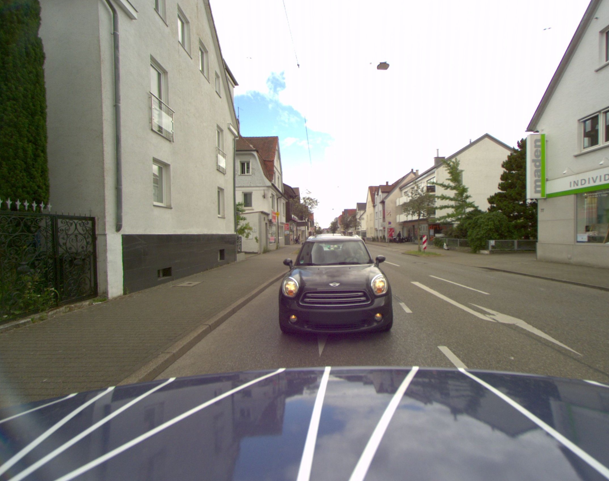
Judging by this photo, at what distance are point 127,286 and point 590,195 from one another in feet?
61.3

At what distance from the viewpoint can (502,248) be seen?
16.1 m

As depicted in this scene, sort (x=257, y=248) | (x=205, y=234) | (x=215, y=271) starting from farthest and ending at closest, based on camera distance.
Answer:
(x=257, y=248) > (x=215, y=271) > (x=205, y=234)

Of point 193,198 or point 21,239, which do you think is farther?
point 193,198

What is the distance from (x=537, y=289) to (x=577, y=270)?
15.1ft

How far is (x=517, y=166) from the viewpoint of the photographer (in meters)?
16.5

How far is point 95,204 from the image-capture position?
242 inches

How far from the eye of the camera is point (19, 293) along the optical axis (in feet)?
16.4

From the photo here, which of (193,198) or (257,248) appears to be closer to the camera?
(193,198)

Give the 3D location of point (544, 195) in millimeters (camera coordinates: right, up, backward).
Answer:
(11509, 2168, -11313)

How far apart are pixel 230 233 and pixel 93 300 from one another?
8070 mm

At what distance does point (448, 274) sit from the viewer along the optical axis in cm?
1014

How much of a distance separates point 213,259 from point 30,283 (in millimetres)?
6942

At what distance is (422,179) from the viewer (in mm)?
33725

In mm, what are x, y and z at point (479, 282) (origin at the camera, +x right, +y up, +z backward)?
(5974, -1428, -8304)

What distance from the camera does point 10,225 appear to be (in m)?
4.85

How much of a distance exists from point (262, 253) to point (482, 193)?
25.8 m

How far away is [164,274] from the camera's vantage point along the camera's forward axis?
866 centimetres

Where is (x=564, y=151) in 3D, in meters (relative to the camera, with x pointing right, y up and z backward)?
(11.62, 3.98, -10.44)

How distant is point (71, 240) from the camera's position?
619 cm

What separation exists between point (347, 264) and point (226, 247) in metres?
9.23

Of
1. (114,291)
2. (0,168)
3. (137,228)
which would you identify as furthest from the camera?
(137,228)

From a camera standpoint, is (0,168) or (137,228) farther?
(137,228)
